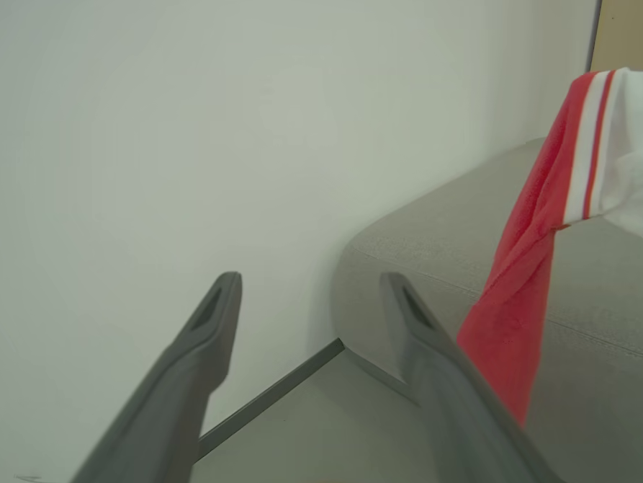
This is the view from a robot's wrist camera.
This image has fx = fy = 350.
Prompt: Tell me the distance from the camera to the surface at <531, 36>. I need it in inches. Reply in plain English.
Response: The camera sees the surface at <531, 36> at a depth of 41.2 inches.

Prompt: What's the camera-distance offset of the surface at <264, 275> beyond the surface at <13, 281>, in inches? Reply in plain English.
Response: Along the optical axis, the surface at <264, 275> is offset behind the surface at <13, 281> by 9.8 inches.

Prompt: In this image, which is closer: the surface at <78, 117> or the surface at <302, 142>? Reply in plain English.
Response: Of the surface at <78, 117> and the surface at <302, 142>, the shallower in depth is the surface at <78, 117>.

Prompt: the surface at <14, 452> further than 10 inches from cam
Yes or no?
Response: Yes

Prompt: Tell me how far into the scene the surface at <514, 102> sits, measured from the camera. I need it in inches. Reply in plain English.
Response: The depth of the surface at <514, 102> is 43.5 inches.

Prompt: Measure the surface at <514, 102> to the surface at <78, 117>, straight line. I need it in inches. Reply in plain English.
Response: Between the surface at <514, 102> and the surface at <78, 117>, the distance is 46.8 inches.

